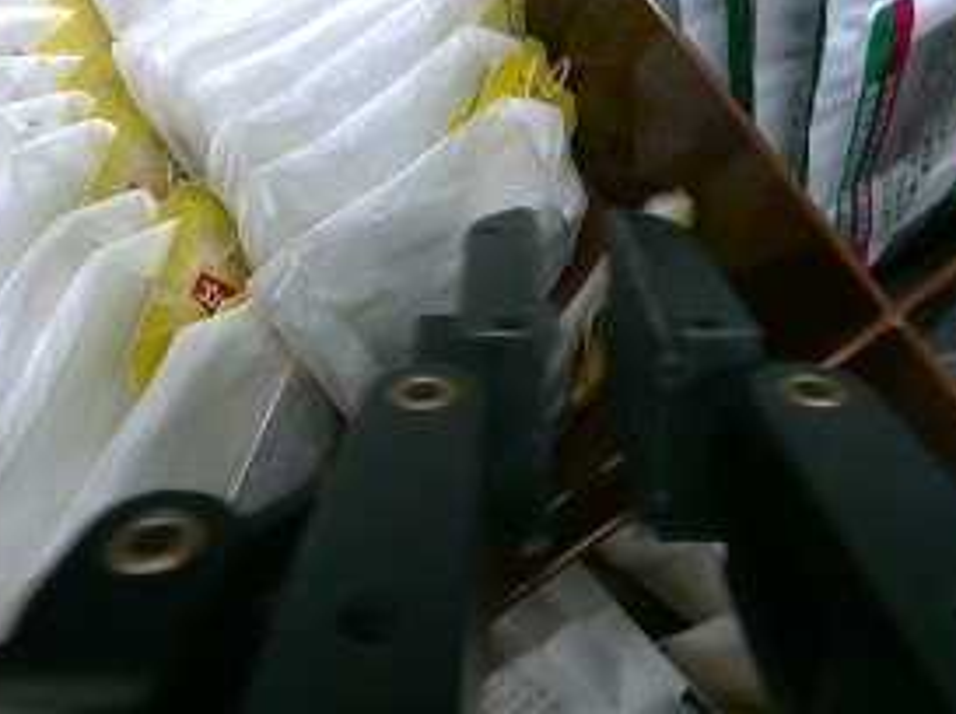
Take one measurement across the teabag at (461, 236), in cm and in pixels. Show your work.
Actual size: about 5.4 cm
Edges: (295, 350), (570, 163)
Size in the image = sqrt((570 - 295)^2 + (350 - 163)^2) = 333 px
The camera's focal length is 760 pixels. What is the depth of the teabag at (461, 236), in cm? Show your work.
Depth = focal length * actual size / size in the image = 760 * 5.4 / 333 = 12.3 cm
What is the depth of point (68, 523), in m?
0.095
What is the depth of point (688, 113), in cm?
11.2
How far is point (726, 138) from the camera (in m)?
0.107
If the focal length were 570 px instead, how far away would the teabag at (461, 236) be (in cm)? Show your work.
Depth = focal length * actual size / size in the image = 570 * 5.4 / 333 = 9.2 cm
